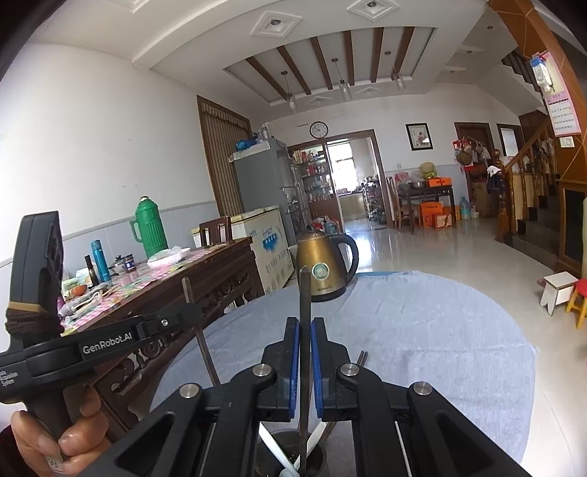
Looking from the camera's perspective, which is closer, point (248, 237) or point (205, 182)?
point (248, 237)

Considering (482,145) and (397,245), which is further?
(482,145)

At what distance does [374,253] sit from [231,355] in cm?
278.6

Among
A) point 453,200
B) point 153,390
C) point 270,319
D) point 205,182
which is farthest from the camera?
point 453,200

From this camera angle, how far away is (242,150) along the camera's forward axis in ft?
9.988

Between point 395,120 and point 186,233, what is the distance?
4.257 metres

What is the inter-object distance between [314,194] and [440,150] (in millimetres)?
2817

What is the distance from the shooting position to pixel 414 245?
296.1 cm

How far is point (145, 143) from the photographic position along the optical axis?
1650 millimetres

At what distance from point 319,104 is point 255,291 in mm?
4181

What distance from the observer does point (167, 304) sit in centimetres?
59.1

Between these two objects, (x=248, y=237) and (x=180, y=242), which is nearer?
(x=248, y=237)

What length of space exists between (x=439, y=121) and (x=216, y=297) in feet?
16.652

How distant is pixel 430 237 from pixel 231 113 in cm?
362.7

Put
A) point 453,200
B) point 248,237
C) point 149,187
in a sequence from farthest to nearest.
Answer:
point 453,200, point 149,187, point 248,237

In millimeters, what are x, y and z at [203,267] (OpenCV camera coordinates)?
(-314, 96, 774)

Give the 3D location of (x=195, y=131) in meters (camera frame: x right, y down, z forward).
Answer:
(-1.138, -1.270, 2.396)

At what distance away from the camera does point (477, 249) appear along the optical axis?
87.24 inches

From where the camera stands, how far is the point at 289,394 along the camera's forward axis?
6.7cm

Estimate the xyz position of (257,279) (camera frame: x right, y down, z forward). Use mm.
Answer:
(-180, 203, 1144)

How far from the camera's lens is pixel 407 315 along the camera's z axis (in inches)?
20.00

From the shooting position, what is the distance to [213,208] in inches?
101.88

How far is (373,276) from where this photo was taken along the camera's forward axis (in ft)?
2.652
